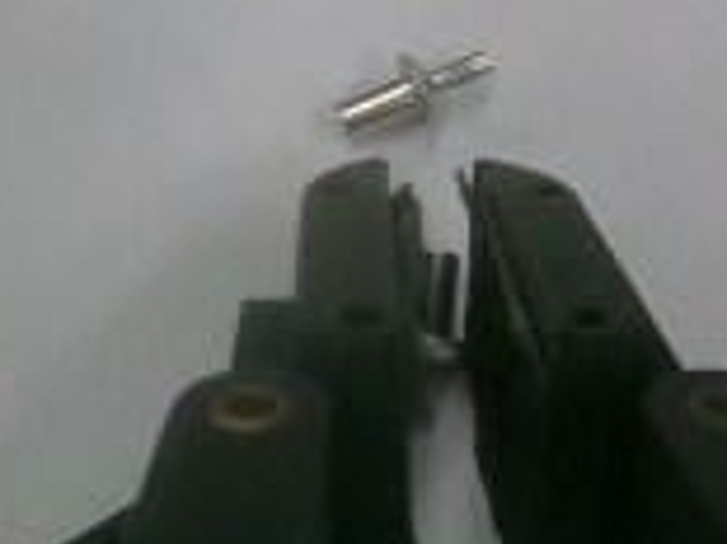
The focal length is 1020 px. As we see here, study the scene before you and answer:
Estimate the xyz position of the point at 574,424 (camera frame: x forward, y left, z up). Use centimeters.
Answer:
(6.6, -1.3, -1.0)

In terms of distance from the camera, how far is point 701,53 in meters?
0.14

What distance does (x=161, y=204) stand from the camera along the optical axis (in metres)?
0.12

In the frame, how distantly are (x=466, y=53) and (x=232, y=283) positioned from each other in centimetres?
4.3

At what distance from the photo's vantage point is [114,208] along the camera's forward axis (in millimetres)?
114

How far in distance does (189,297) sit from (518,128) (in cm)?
4.6

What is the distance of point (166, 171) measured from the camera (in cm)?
11.6

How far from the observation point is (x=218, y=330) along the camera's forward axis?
11.1 cm

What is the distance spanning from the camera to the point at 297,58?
124 millimetres

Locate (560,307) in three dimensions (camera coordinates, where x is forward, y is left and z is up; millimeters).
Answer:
(69, -13, -2)

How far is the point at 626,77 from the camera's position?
131mm

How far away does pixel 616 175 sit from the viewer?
12.6cm

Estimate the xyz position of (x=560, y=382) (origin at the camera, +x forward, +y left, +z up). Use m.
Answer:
(0.065, -0.012, -0.007)

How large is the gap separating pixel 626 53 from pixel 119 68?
65mm

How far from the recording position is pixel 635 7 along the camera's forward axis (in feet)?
0.45
